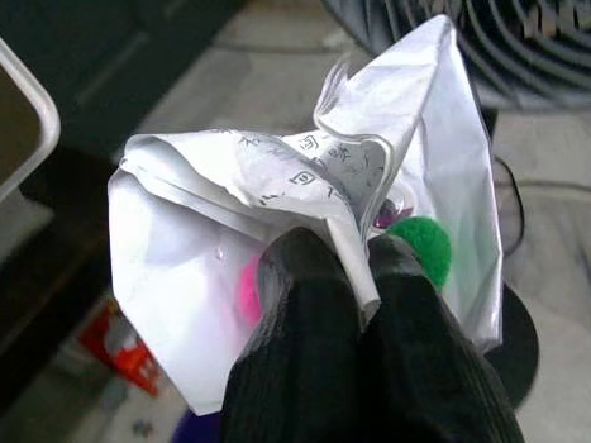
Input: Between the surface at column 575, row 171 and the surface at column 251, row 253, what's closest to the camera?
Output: The surface at column 251, row 253
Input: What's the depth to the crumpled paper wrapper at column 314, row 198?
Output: 9.6 centimetres
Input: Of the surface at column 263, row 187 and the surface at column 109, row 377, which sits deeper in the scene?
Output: The surface at column 109, row 377
